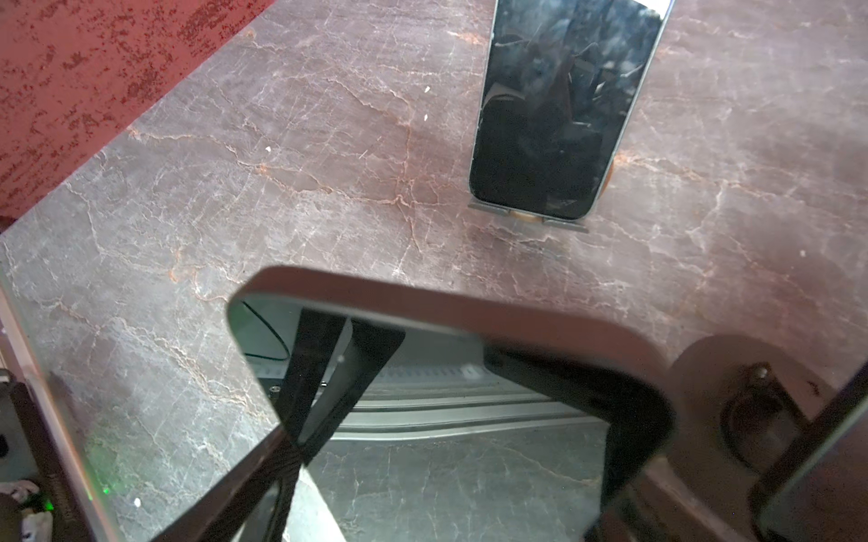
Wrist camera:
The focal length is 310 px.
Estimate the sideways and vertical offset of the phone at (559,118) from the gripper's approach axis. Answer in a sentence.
To center the phone at (559,118) on the tool axis, the gripper moves 2.6in right and 3.1in up.

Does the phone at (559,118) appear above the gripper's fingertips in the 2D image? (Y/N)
Y.

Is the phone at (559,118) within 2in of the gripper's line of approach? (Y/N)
N

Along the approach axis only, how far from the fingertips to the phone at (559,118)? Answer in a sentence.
In the pointing direction, the distance still to close between the jaws and the phone at (559,118) is 4.1in.

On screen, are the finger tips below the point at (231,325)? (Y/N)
Y.

